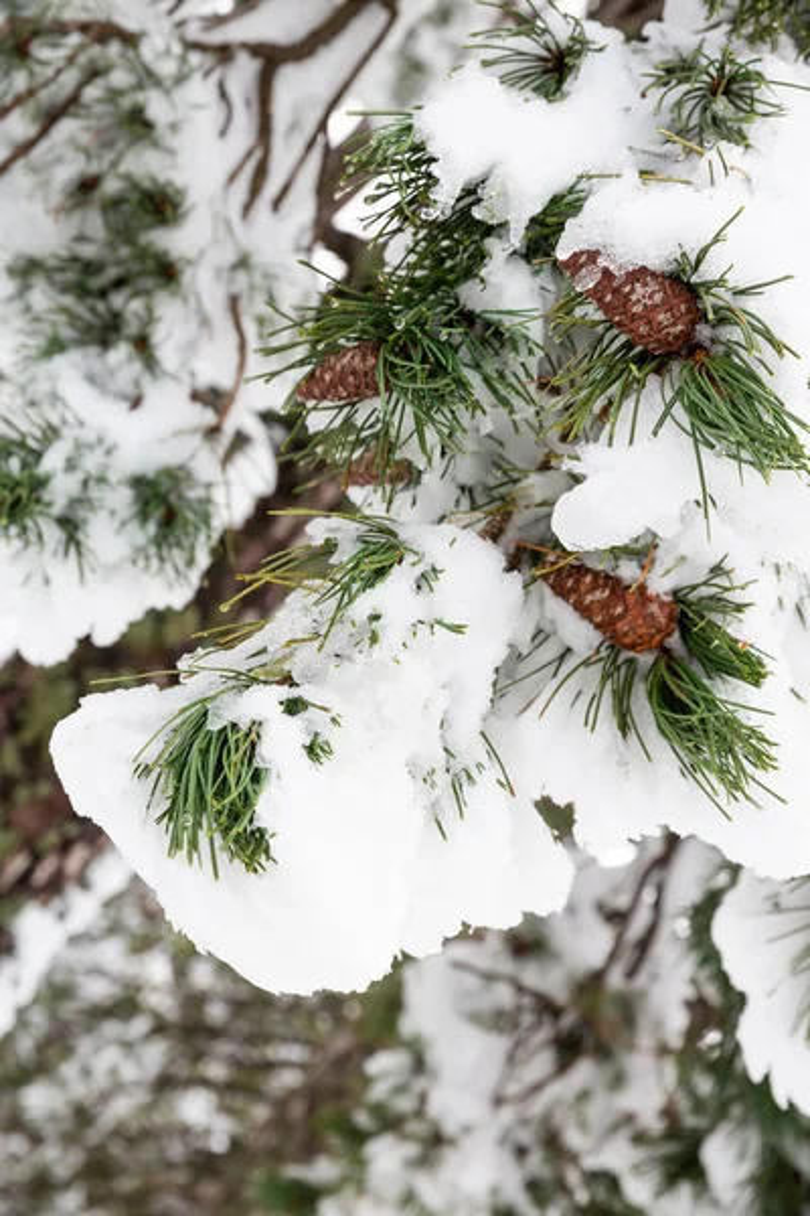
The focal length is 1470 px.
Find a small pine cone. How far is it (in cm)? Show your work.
Position in the image: (638, 302)
Opposite edges: (563, 258), (693, 335)
Apparent size = √((693 - 563)² + (335 - 258)²) = 151 px
Actual size ≈ 5.0 cm
Depth = focal length × actual size / apparent size = 1470 × 5.0 / 151 = 48.7 cm
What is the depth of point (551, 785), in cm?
57.0
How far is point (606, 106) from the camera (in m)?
0.564
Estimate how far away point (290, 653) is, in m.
0.533
